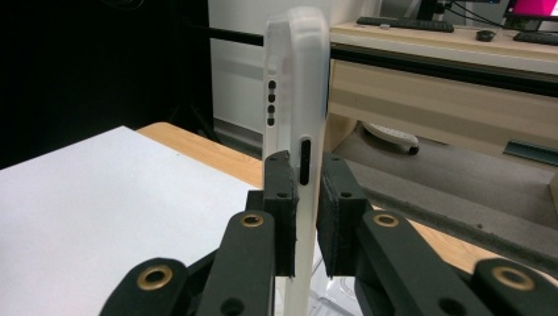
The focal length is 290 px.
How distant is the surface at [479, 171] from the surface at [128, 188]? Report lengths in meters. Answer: 1.850
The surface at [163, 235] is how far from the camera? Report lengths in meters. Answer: 0.379
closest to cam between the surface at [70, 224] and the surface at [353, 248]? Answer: surface at [353, 248]
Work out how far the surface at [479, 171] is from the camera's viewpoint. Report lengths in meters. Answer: 1.649
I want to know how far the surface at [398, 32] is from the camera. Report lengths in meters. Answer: 1.216
